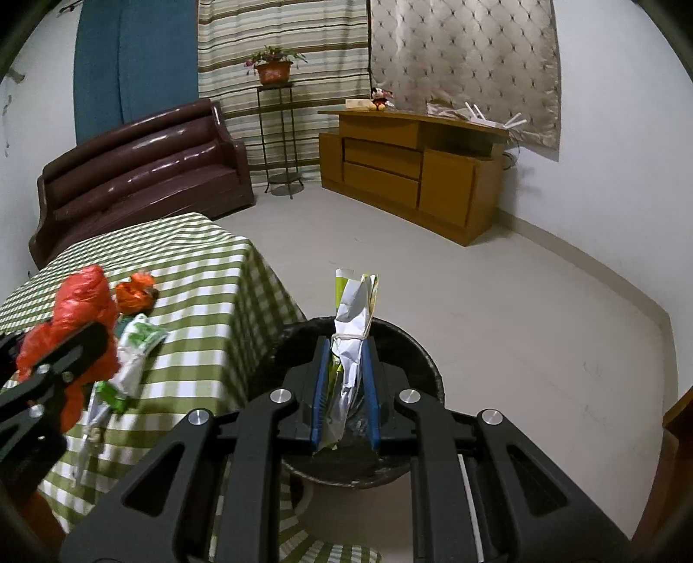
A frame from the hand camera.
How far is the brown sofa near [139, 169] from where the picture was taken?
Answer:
151 cm.
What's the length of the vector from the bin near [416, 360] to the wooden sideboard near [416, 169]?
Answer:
131 cm.
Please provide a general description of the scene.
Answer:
The photograph shows an indoor room with a pale floor, where a gripper holds a crumpled wrapper above a dark, round container. A cloth-covered table bearing further crumpled items stands to the left. Seating, a plant and a storage unit are arranged in front of the curtains in the background.
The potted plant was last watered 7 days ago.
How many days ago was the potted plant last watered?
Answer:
The potted plant was last watered 7 days ago.
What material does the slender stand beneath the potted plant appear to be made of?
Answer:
The stand appears to be made of dark metal.
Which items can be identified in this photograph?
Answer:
The photograph shows a sofa, a potted plant on a stand, a wooden cabinet, curtains, a table with a checked cloth, several crumpled wrappers, a black round container and a gripper.
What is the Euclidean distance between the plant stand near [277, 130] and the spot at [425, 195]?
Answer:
136 cm.
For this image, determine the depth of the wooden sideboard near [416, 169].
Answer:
136 cm.
